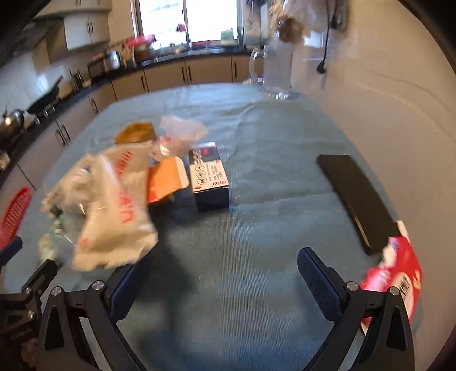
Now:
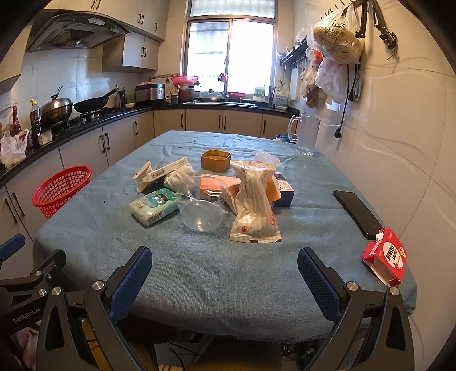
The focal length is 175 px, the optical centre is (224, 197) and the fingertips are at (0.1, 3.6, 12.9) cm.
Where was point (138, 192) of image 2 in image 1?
[52, 217]
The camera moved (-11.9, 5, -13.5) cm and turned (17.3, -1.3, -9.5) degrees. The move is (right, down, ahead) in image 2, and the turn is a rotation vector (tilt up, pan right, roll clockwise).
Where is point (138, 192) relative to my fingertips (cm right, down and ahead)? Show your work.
Match in image 1: (52, 217)
Lens distortion: too large to triangulate
Depth ≈ 31.1 cm
Right of the camera ≈ -16.7 cm
Down from the camera ≈ -1.0 cm
From the fingertips = (right, down, depth) - fingertips = (-16.7, -1.0, 31.1) - (0.1, 3.6, 12.9) = (-16.8, -4.6, 18.2) cm
Is that point where the fingertips would close? no
